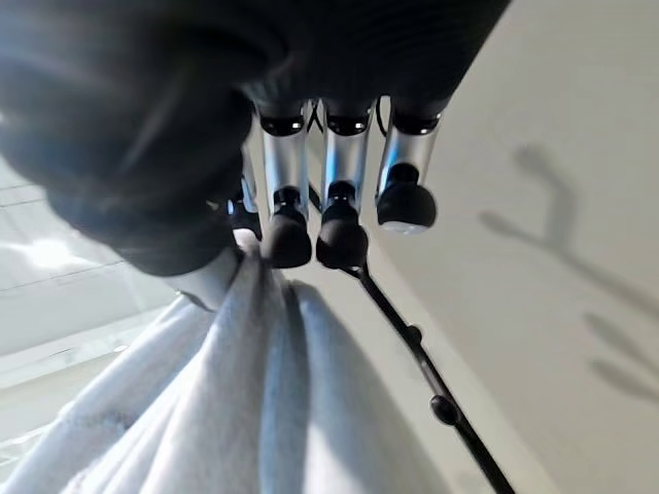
(1) depth check: pixel column 342, row 172 beyond pixel column 57, row 177?
Solution: Yes.
(2) what is distance of pixel column 245, row 98 to the camera
Measure in centimetres.
Solution: 6.6cm.
(3) Not the pixel distance, the real one: how far is pixel column 133, row 199 from pixel column 197, row 175, in centimetres?
Solution: 1.5cm.
(4) What's the camera depth reading for pixel column 197, row 175, in centimetres?
Solution: 7.1cm.
